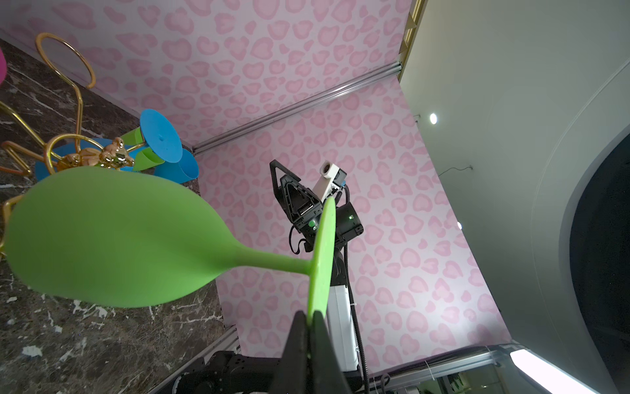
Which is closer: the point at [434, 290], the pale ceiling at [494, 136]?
The point at [434, 290], I think.
